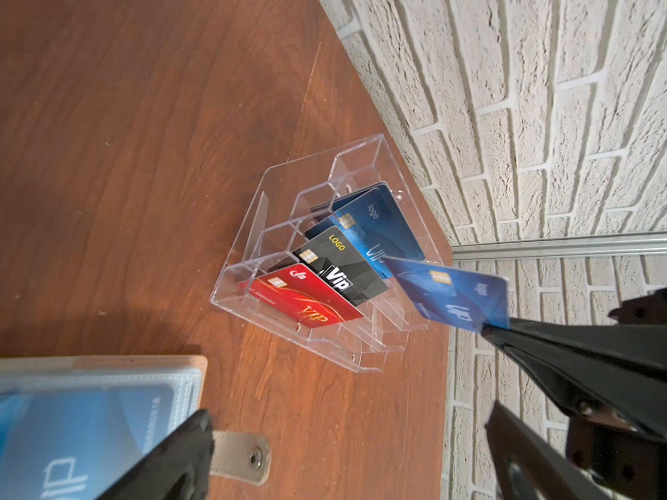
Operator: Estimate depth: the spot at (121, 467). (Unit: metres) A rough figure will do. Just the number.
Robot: 0.12
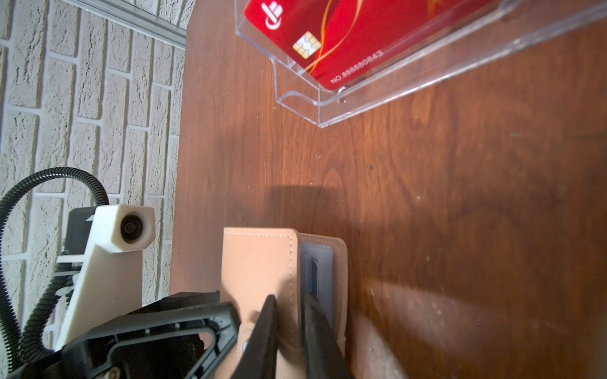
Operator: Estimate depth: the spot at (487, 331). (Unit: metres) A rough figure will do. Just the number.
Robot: 0.06
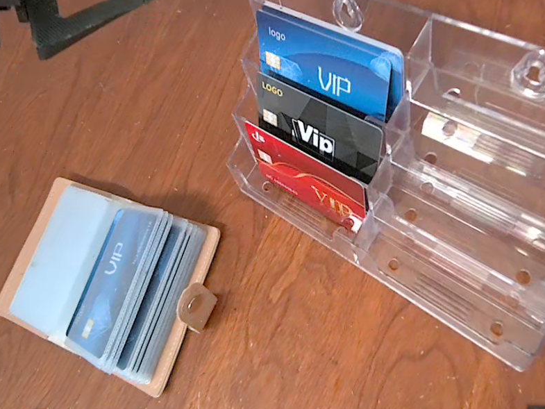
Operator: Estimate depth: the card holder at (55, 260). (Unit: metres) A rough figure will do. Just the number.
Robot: 0.35
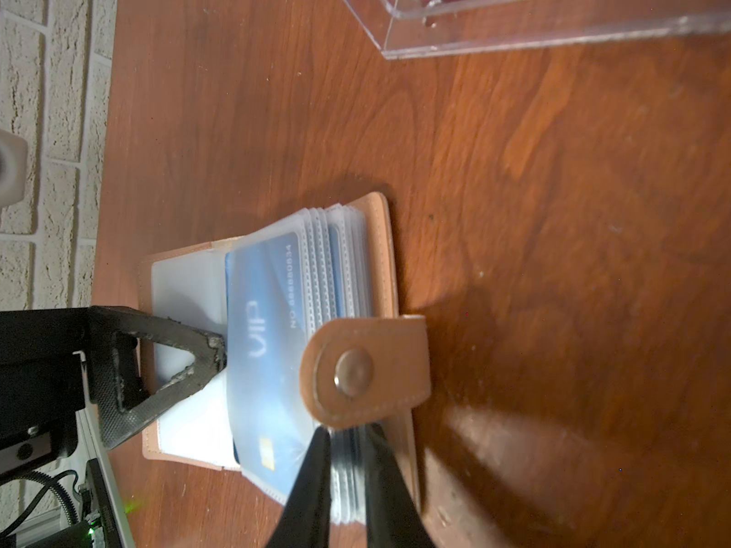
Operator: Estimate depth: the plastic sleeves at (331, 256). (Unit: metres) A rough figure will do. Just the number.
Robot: 0.10
